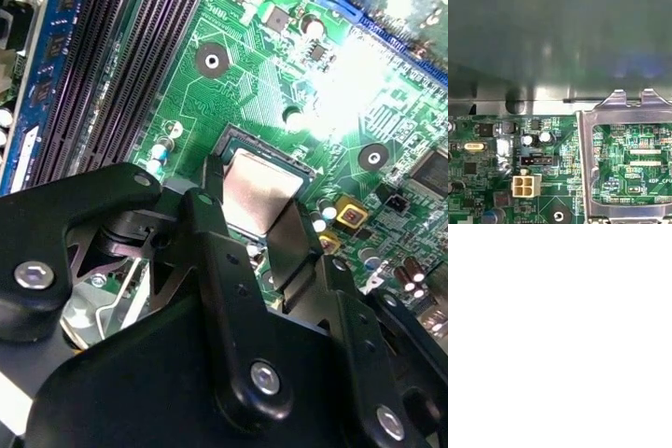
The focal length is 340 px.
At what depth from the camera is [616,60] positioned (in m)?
0.108

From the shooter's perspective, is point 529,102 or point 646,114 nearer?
point 646,114

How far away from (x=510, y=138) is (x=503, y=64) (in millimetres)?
63

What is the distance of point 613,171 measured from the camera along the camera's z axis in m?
0.163

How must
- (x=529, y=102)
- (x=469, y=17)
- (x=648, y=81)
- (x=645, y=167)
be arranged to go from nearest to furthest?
(x=469, y=17) < (x=648, y=81) < (x=645, y=167) < (x=529, y=102)

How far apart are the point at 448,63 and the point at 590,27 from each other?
0.057 metres

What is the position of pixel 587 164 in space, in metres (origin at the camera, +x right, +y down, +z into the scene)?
(0.012, 0.023, 0.149)

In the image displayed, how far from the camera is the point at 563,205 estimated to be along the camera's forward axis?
0.165 m

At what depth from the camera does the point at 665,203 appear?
0.499ft

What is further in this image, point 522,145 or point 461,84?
point 522,145

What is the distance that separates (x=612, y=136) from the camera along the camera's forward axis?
165 millimetres

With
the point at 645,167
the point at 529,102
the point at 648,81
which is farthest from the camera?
the point at 529,102

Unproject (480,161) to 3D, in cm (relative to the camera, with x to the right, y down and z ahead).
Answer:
(-3.9, 2.5, 17.6)

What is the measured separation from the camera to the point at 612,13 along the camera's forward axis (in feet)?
0.247

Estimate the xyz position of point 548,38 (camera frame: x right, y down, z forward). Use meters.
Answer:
(-0.003, -0.019, 0.093)

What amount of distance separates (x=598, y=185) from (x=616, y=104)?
0.152ft

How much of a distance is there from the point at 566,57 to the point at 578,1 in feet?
0.123

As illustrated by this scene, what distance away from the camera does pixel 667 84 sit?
0.136 meters

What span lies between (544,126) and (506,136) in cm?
1.9

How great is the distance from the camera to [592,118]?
144 millimetres

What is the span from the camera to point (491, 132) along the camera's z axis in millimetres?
176

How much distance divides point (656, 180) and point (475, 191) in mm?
90

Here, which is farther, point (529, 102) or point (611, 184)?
point (529, 102)
